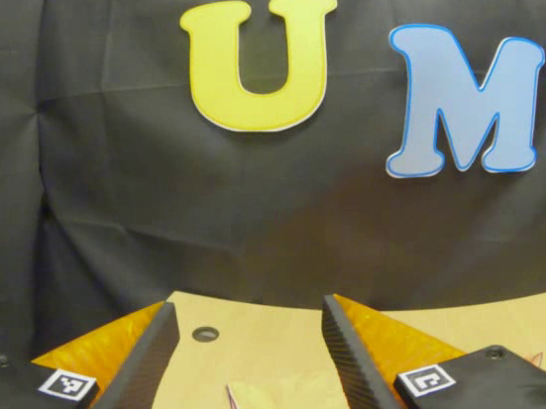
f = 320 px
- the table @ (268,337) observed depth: 0.648 m.
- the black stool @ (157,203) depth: Not visible.
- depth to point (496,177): 0.586 m.
